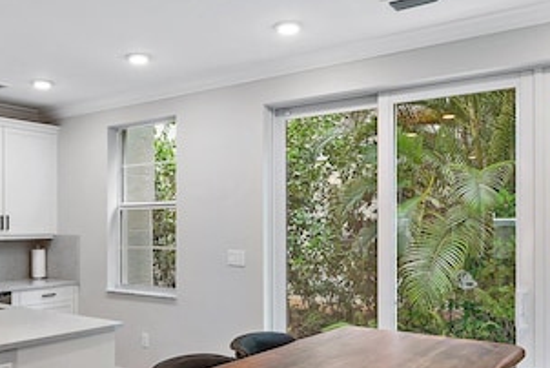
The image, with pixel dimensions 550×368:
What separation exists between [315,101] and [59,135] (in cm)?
269

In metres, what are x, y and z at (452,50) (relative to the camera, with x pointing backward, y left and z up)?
(-3.61, -1.00, 0.76)

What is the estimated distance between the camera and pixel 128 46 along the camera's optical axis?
380 cm

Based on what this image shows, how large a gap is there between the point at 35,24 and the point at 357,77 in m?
1.99

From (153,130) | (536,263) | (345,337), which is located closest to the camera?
(345,337)

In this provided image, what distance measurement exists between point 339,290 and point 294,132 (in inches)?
46.8

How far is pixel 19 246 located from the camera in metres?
5.48

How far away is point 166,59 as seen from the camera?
4107mm

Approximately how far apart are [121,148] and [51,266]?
138 centimetres

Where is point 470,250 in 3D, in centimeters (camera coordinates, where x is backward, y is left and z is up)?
(-357, -113, -40)

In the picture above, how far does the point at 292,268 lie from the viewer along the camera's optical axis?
171 inches

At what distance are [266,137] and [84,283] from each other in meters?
2.29

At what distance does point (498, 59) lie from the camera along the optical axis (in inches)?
136

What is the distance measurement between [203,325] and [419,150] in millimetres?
2053

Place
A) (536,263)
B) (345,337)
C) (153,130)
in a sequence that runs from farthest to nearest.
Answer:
(153,130)
(536,263)
(345,337)

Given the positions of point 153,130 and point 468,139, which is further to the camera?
point 153,130

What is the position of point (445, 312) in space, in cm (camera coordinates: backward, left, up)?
(-361, -100, -77)

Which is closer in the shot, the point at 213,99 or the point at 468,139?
the point at 468,139

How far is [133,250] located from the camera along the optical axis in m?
5.19

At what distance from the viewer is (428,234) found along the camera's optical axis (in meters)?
3.72

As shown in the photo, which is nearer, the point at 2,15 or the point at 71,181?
the point at 2,15

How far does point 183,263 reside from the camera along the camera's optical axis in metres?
4.64

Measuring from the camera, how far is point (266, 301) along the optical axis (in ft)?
13.8
